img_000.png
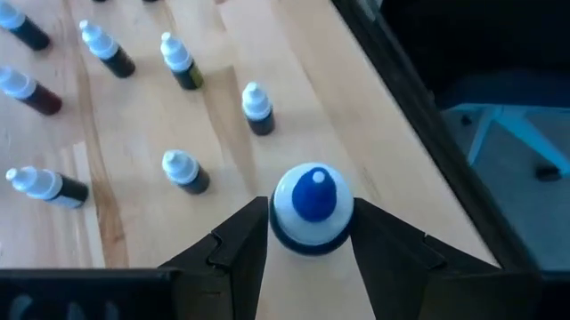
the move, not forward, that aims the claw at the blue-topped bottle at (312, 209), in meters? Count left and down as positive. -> (0.002, -0.010)
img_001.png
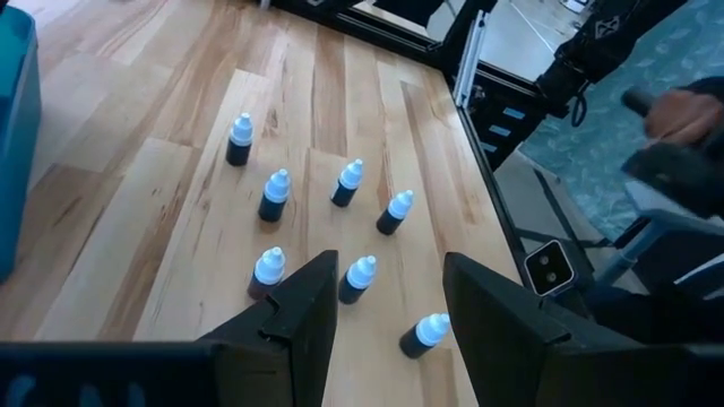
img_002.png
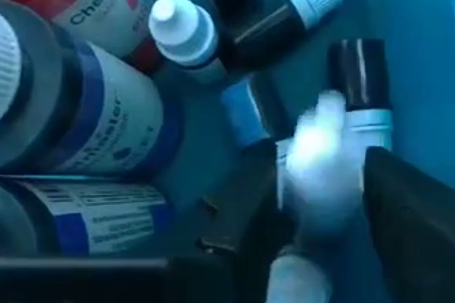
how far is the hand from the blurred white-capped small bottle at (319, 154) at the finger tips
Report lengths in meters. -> 0.004
